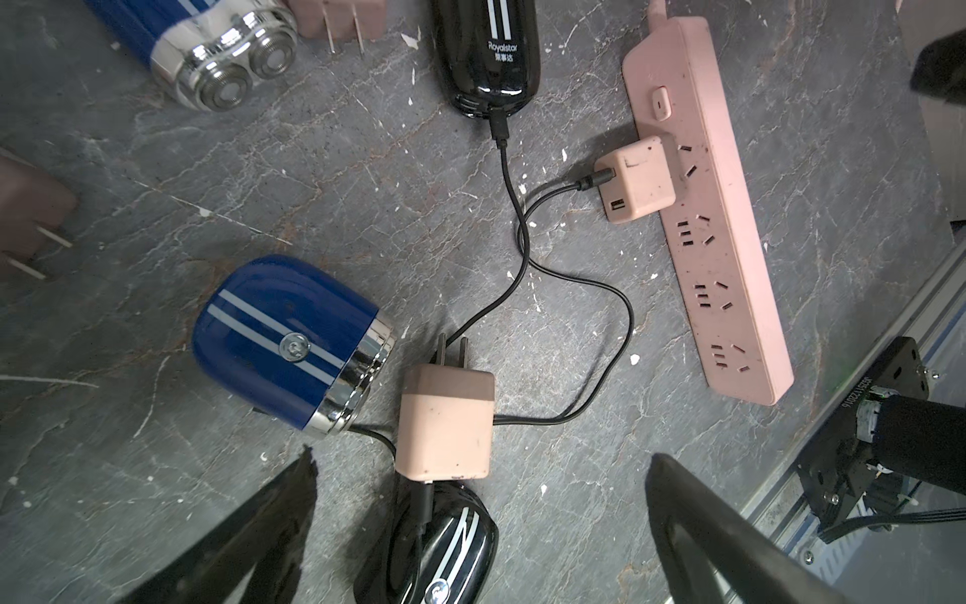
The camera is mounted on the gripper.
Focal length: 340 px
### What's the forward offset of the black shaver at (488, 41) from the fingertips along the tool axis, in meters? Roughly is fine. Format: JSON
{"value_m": 0.13}

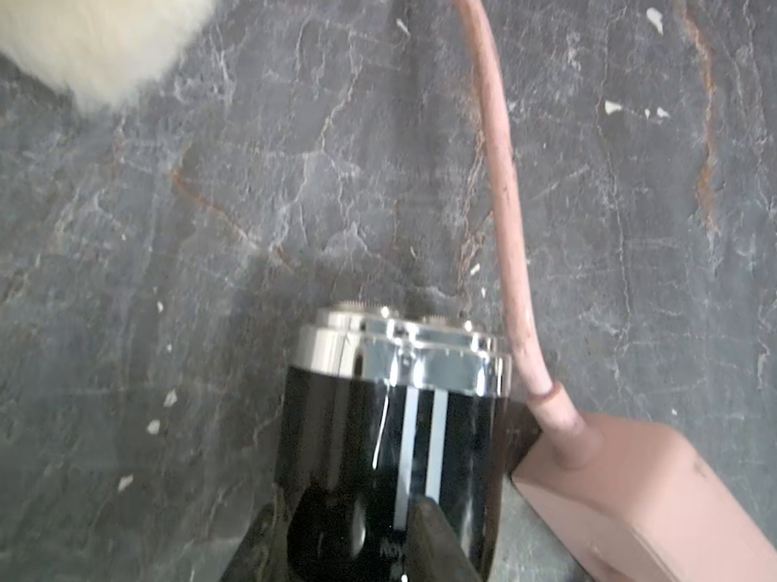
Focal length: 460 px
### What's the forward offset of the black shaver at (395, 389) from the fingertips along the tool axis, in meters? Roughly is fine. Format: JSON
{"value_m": 0.01}

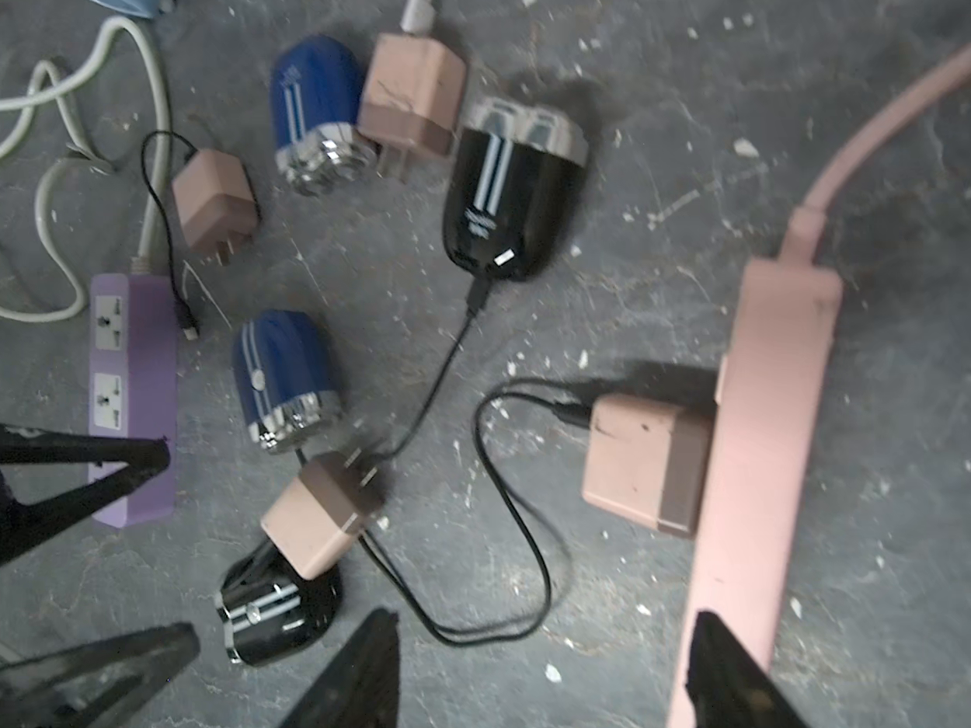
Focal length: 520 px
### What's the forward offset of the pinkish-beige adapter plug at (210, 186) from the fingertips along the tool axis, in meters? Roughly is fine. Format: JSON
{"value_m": 0.25}

